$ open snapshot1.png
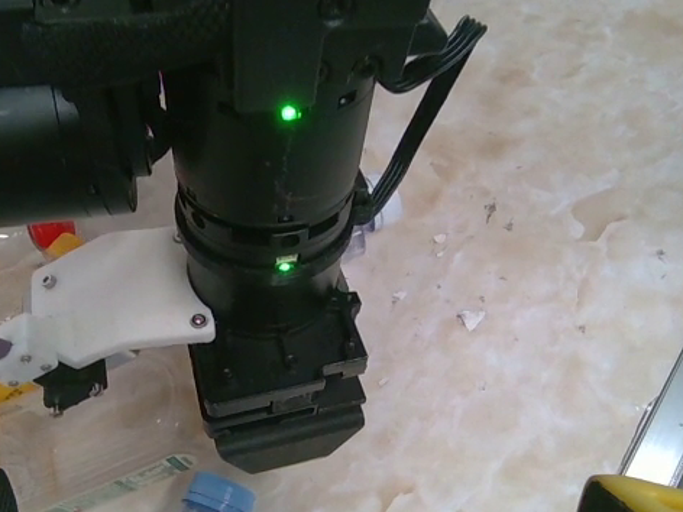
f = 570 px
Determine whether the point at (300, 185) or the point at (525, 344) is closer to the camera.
That's the point at (300, 185).
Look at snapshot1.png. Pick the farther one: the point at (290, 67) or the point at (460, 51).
Farther: the point at (460, 51)
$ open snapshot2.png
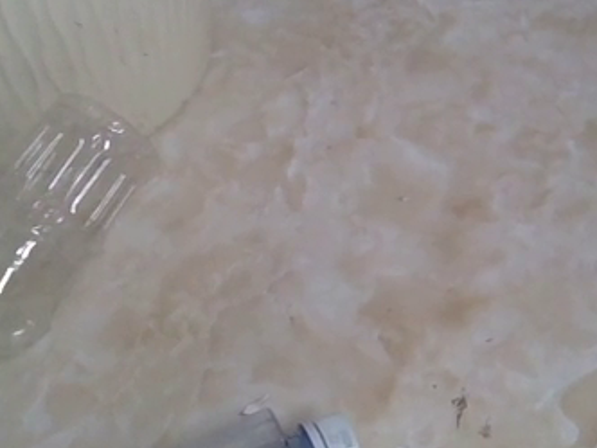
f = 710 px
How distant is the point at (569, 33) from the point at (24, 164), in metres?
That's roughly 0.38 m.
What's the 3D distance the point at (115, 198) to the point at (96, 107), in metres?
It's about 0.05 m.
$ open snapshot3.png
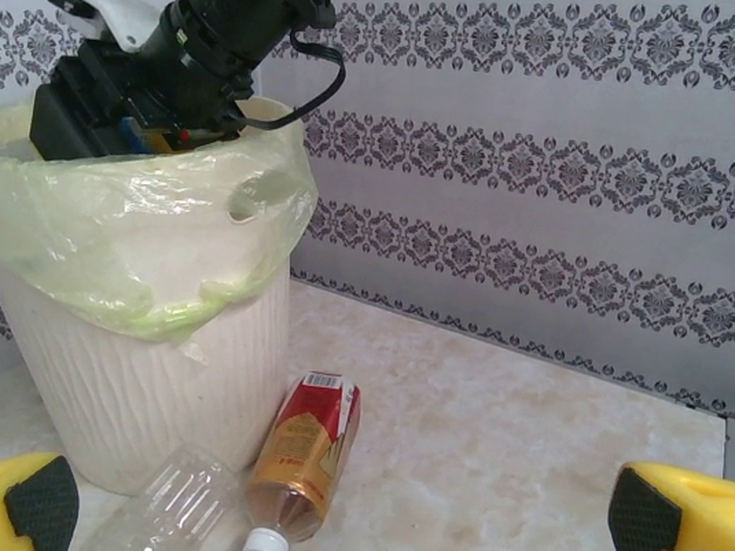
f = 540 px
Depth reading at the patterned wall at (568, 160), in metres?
Estimated at 0.62 m.
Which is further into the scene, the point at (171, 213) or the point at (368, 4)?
the point at (368, 4)
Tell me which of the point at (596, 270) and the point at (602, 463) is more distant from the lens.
The point at (596, 270) is the more distant one.
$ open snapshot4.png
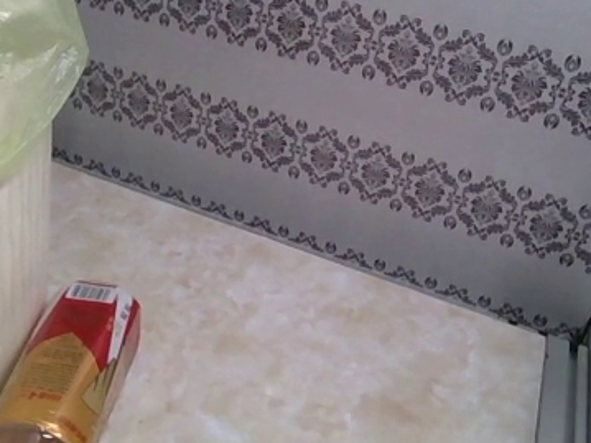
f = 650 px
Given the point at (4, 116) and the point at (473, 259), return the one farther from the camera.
The point at (473, 259) is farther.
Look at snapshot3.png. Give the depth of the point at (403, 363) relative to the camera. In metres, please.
Close to 0.64 m.
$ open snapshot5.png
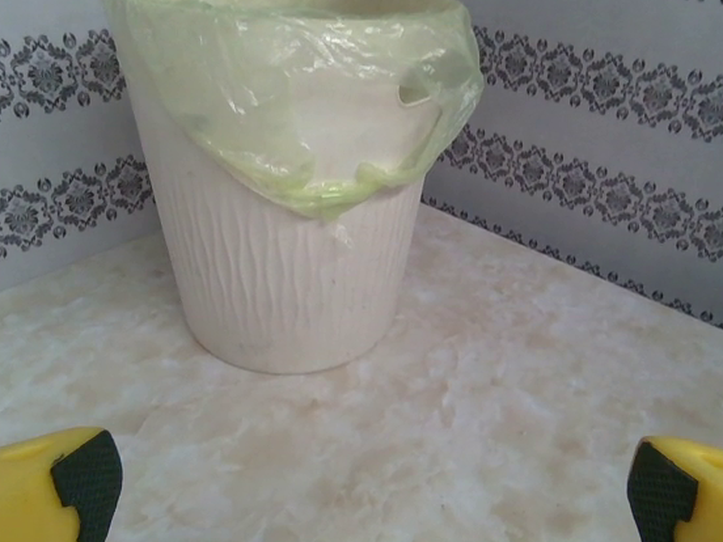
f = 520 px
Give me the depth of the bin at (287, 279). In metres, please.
Roughly 0.39 m.
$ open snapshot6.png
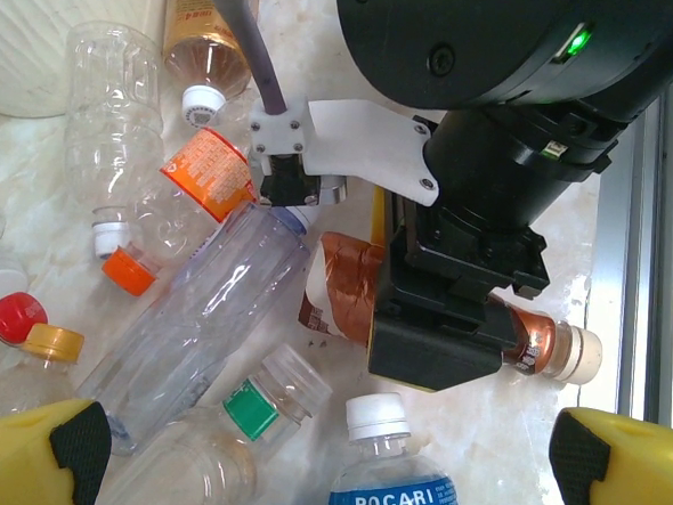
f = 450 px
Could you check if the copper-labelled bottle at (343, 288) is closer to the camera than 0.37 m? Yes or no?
yes
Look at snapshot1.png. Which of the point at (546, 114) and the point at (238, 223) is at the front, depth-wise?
The point at (238, 223) is nearer the lens.
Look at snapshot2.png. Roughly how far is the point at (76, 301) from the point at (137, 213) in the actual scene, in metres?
They're about 0.06 m apart.
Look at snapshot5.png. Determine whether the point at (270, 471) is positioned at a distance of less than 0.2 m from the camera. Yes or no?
no
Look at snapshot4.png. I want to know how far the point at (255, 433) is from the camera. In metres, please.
Somewhere near 0.47 m.
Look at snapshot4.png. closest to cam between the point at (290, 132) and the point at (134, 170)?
The point at (290, 132) is nearer the lens.
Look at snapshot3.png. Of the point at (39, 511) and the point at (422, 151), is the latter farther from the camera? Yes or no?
yes
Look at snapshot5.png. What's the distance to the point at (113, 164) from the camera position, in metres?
Around 0.58 m.
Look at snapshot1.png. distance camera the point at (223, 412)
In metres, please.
0.19 m from the camera.
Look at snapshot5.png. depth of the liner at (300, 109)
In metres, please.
I'd estimate 0.30 m.
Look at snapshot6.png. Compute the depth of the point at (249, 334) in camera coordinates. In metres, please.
Somewhere near 0.28 m.
